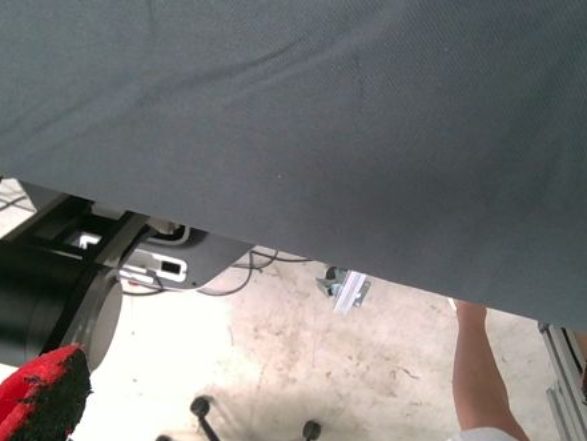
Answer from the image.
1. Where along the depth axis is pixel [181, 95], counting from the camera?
Roughly 19.9 cm from the viewpoint.
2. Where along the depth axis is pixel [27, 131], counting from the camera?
Roughly 21.5 cm from the viewpoint.
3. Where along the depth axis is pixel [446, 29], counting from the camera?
Roughly 17.6 cm from the viewpoint.
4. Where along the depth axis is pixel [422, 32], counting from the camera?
Roughly 17.7 cm from the viewpoint.
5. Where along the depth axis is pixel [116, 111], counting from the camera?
Roughly 20.5 cm from the viewpoint.
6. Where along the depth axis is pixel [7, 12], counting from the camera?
Roughly 18.6 cm from the viewpoint.
